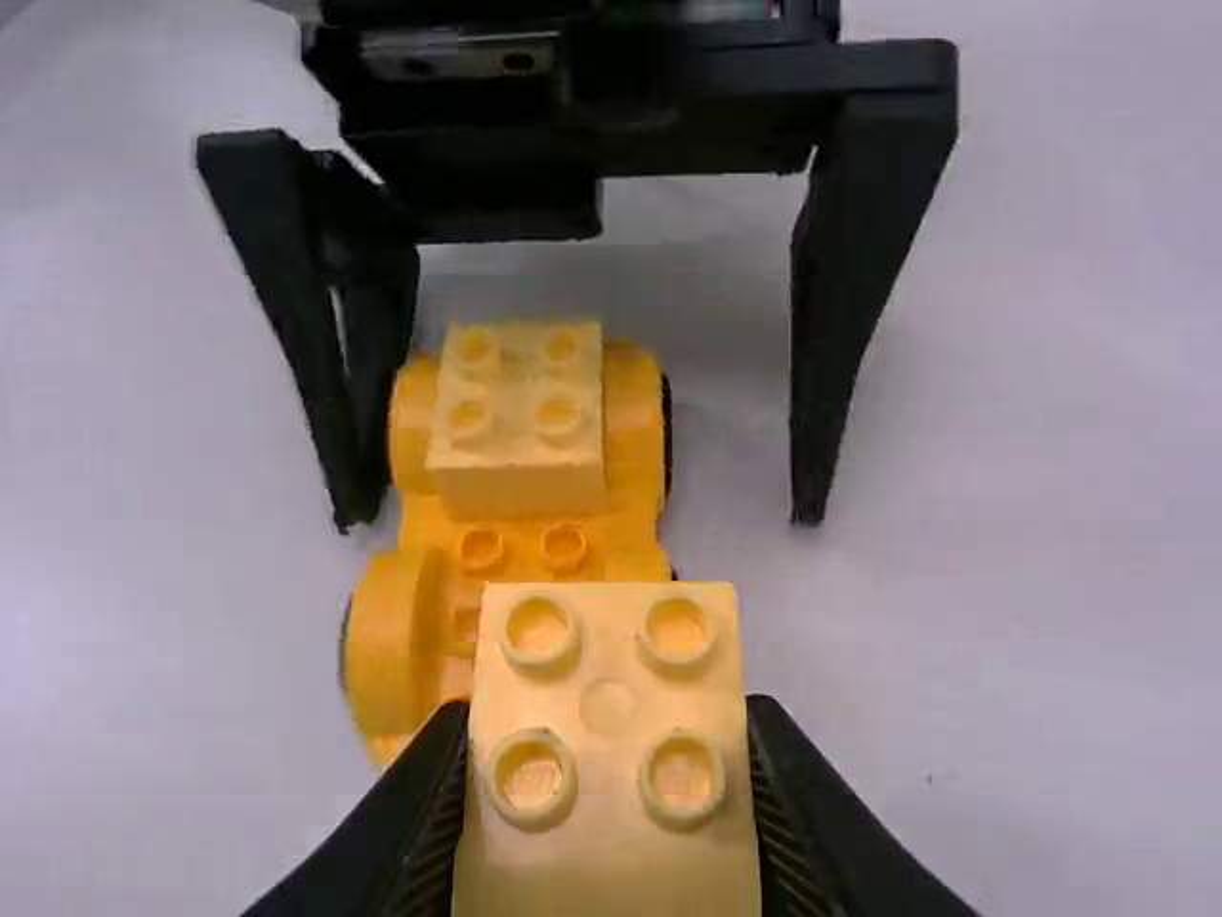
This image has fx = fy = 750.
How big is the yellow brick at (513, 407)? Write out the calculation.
Real span ≈ 4.1 cm
Edge pixels: (511, 323), (517, 516)
Span in the image = √((517 − 511)² + (516 − 323)²) = 193 px
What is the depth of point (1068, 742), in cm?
14.2
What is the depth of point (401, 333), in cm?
18.9
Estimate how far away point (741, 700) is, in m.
0.085
